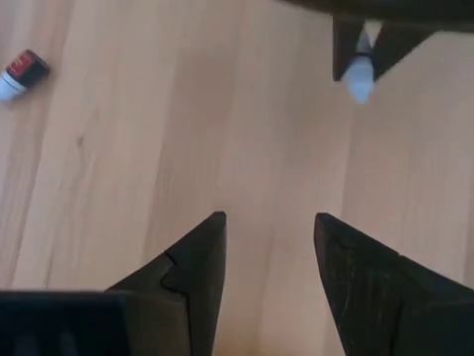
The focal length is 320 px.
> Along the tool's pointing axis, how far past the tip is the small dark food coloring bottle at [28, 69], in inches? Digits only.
6.0
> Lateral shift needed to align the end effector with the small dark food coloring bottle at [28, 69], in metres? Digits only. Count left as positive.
0.165
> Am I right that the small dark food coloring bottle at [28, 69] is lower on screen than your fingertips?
no
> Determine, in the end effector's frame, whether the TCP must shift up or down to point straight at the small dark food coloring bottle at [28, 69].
up
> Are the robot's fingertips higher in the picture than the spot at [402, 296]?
yes
